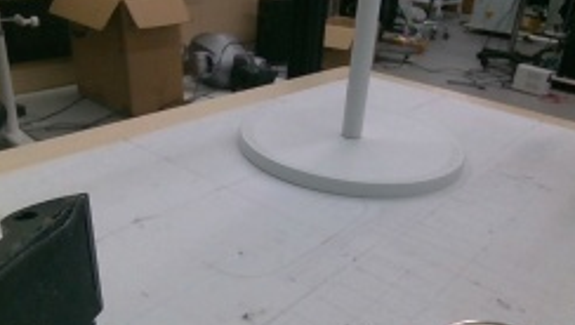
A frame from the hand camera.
**Question:** Depth-wise, which is further back, pixel (x=394, y=161) or pixel (x=554, y=67)?
**Answer:** Pixel (x=554, y=67).

**Question:** Figure out the depth difference between pixel (x=50, y=71) and the closer pixel (x=137, y=170)
I need it in cm.
**Answer:** Approx. 208.7 centimetres.

**Question:** How much distance separates the camera from pixel (x=562, y=213) (cm)?
**Answer:** Approx. 39.6 centimetres.

**Question:** What's the distance between pixel (x=137, y=170) and pixel (x=5, y=36) (cm)?
**Answer:** Approx. 229.0 centimetres.

